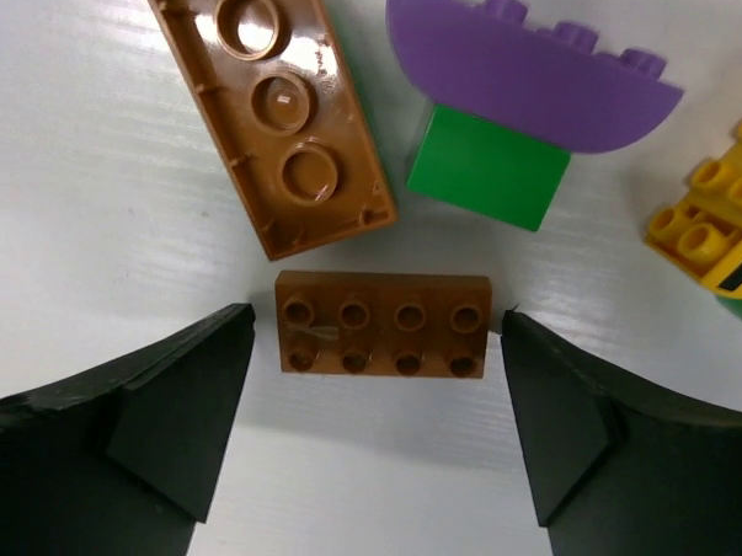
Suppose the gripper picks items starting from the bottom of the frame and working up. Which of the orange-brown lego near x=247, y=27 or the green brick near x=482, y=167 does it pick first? the green brick
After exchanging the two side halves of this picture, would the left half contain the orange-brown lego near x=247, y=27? no
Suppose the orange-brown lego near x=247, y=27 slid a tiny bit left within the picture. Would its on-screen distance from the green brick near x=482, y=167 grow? yes
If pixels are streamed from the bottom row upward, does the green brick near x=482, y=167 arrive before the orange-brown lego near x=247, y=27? yes
